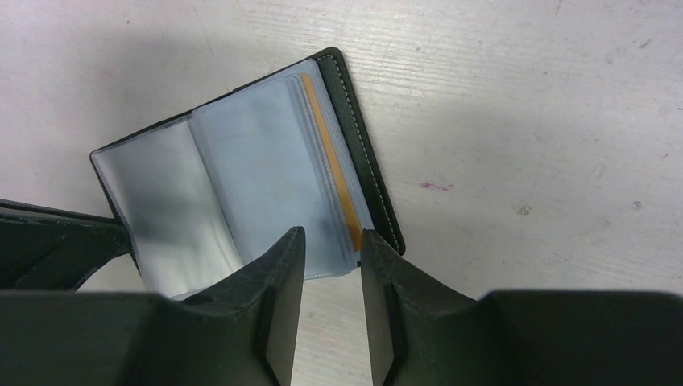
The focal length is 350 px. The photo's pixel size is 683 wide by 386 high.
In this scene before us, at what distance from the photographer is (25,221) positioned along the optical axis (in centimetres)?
14.9

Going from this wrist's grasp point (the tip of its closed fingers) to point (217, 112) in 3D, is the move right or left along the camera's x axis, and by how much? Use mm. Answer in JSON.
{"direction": "left", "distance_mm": 55}

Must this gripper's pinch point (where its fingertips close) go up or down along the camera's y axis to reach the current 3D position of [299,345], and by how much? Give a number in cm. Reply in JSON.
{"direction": "down", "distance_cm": 7.1}

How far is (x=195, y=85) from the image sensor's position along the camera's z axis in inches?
7.17

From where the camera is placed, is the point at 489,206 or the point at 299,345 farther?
the point at 299,345

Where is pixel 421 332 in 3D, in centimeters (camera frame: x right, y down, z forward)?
(1.1, 1.9, 4.7)

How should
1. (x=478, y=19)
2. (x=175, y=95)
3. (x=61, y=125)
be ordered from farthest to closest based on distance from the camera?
(x=61, y=125) > (x=175, y=95) > (x=478, y=19)

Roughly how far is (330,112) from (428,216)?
0.07 m

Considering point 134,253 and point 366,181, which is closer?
point 366,181

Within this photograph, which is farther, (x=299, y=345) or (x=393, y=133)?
(x=299, y=345)

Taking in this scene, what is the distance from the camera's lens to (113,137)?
201 millimetres

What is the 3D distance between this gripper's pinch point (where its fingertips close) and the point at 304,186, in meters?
0.03

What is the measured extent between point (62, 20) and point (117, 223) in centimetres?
11.8

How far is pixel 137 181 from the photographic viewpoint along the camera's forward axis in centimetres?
20.3

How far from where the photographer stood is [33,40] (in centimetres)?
20.0

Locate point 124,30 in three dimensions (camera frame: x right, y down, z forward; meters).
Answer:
(-0.115, -0.087, 0.185)

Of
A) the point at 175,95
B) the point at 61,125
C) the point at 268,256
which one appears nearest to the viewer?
the point at 268,256

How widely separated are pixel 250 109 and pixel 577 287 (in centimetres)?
17.1

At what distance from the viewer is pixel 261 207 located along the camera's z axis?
0.17 m

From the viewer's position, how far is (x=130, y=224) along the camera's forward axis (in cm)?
21.0

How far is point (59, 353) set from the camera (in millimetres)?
30

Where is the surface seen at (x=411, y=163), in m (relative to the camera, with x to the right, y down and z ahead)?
(0.034, -0.014, 0.165)

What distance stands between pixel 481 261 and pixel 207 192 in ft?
0.48

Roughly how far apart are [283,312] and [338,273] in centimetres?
7.9

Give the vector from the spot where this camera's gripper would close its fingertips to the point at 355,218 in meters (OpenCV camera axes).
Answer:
(0.011, -0.006, 0.015)

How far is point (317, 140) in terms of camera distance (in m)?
0.16
